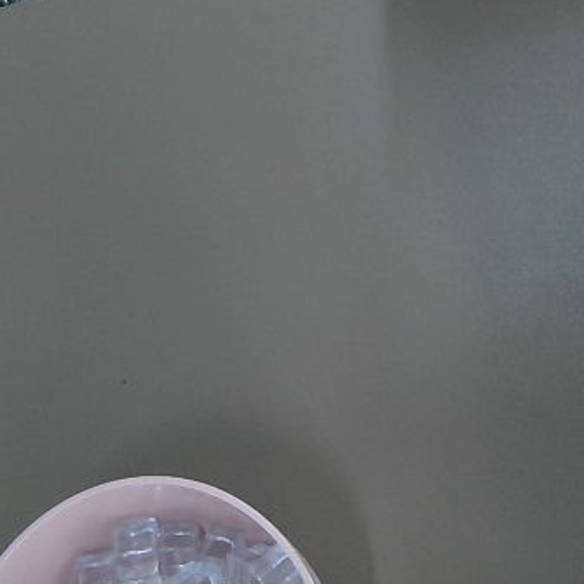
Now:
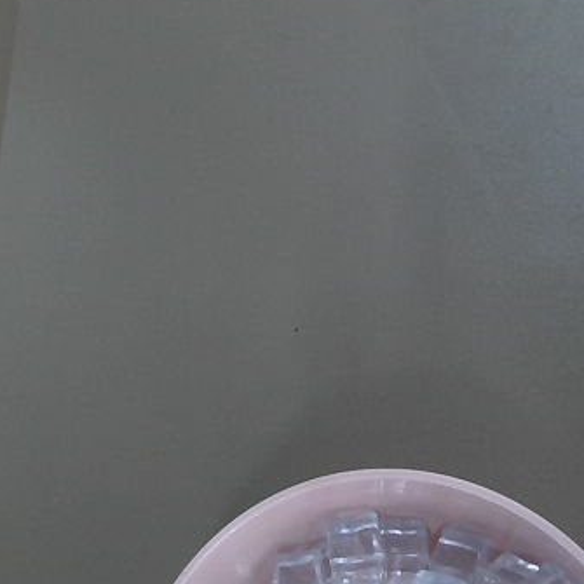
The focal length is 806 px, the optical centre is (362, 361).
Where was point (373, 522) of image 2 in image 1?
[153, 525]
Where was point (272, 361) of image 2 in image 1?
[105, 410]
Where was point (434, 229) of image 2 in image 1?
[231, 293]
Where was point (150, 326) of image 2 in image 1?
[10, 389]
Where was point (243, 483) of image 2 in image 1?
hidden
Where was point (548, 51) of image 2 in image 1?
[317, 147]
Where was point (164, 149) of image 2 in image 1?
[25, 242]
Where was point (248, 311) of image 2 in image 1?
[87, 370]
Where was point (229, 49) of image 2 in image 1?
[77, 159]
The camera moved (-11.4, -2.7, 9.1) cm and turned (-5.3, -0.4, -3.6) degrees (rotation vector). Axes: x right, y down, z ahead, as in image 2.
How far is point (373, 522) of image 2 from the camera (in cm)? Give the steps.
In image 1: (153, 525)
Lens distortion: small
With the camera's turn undone = (153, 525) rotated by (5.3, 0.4, 3.6) degrees = (154, 435)
Parallax in x = 154 − 373 = -219 px
Pixels from centre = 154 − 362 = -208 px
Depth = (focal length × move right − pixels from centre × move ahead) ÷ parallax = (806 × (-11.4) − (-208) × 9.1) ÷ (-219) = (-9188.4 − (-1892.8)) ÷ (-219) = -7295.6 ÷ (-219) = 33.3 cm
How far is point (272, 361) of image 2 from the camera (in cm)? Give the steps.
In image 1: (105, 410)
Lens distortion: small
With the camera's turn undone = (105, 410) rotated by (5.3, 0.4, 3.6) degrees = (111, 319)
Parallax in x = 111 − 272 = -161 px
Pixels from centre = 111 − 362 = -251 px
Depth = (focal length × move right − pixels from centre × move ahead) ÷ parallax = (806 × (-11.4) − (-251) × 9.1) ÷ (-161) = (-9188.4 − (-2284.1)) ÷ (-161) = -6904.3 ÷ (-161) = 42.9 cm
